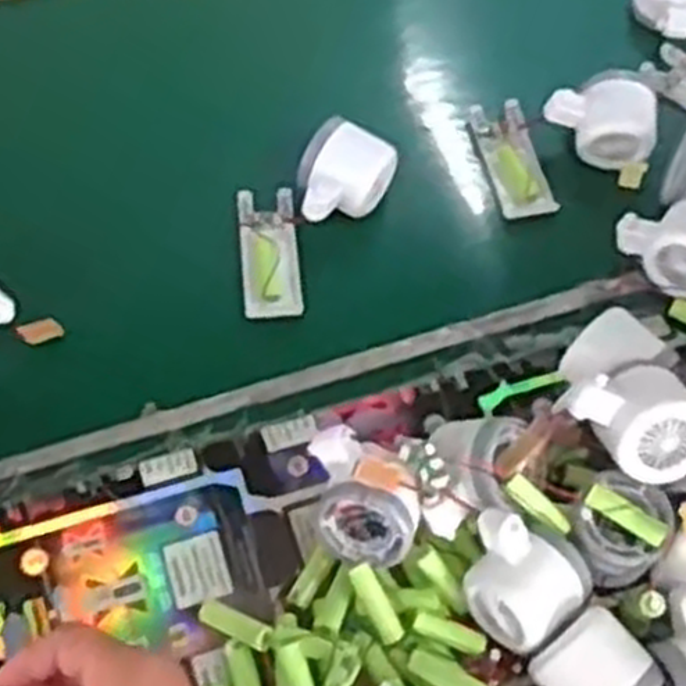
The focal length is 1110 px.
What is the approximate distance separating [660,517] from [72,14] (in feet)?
2.068

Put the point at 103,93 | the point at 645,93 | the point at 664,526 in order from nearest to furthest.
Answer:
the point at 664,526
the point at 645,93
the point at 103,93

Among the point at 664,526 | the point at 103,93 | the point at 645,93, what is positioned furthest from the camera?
the point at 103,93

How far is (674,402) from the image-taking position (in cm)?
64.9

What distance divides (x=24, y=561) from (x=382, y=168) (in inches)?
13.97

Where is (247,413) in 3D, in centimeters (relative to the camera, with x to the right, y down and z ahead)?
(-6.2, 4.6, 72.4)

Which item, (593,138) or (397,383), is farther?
(593,138)

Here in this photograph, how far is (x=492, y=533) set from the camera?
627 mm

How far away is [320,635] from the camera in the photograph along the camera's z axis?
24.97 inches

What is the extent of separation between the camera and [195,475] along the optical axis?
27.53 inches

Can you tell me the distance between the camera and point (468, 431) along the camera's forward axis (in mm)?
664

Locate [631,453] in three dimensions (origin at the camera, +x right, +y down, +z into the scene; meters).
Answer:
(0.167, 0.064, 0.647)

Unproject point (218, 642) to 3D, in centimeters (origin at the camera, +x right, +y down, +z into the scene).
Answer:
(-7.3, 17.6, 65.6)

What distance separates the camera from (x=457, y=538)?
2.178ft

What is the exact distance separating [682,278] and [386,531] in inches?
10.93

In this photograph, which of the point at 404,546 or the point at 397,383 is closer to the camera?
the point at 404,546

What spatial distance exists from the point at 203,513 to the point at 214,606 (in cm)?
6.1

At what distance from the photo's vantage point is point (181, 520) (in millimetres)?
686

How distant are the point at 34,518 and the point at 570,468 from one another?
33.4 centimetres

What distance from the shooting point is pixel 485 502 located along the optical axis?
0.649 metres

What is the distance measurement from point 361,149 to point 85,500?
0.305 metres

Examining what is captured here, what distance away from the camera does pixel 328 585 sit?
66.7 centimetres

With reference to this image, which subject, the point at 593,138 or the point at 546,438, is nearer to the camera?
the point at 546,438
